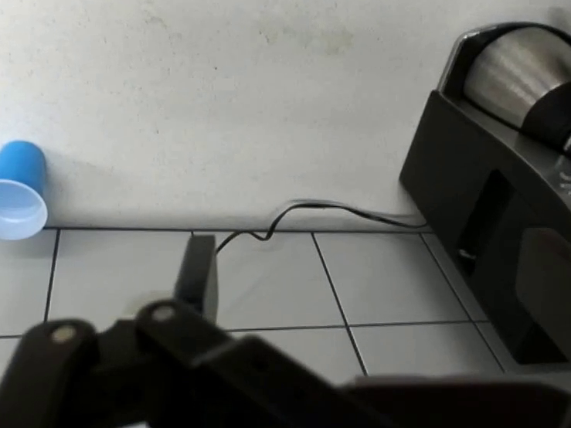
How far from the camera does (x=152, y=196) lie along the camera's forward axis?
84.9 centimetres

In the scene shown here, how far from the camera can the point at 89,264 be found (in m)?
0.81

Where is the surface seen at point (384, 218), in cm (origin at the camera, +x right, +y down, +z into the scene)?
(16.9, 0.7, 98.0)

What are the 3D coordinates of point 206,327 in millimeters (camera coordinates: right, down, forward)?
(-15, 21, 107)

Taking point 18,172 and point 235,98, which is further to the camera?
point 235,98

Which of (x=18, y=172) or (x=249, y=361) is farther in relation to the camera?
(x=18, y=172)

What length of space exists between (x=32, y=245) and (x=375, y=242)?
21.67 inches

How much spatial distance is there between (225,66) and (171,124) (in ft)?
0.37

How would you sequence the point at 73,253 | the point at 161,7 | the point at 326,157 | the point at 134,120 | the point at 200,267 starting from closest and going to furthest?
the point at 200,267
the point at 161,7
the point at 134,120
the point at 73,253
the point at 326,157

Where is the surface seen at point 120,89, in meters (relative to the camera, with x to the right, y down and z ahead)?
(-0.217, -0.165, 0.729)

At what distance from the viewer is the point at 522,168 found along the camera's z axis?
0.65 metres

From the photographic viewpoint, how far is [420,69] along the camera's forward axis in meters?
0.81

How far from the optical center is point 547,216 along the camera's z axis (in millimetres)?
616

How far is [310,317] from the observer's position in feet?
2.67

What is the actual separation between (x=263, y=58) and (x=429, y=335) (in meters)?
0.46

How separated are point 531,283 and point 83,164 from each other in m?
0.73

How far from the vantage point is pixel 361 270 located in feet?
3.01

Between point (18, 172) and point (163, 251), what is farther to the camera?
point (163, 251)

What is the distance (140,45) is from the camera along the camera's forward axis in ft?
2.29

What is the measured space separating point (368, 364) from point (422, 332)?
113mm

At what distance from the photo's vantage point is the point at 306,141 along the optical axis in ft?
2.78

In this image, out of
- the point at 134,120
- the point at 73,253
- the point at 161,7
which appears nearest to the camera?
the point at 161,7

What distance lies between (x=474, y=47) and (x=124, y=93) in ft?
1.60
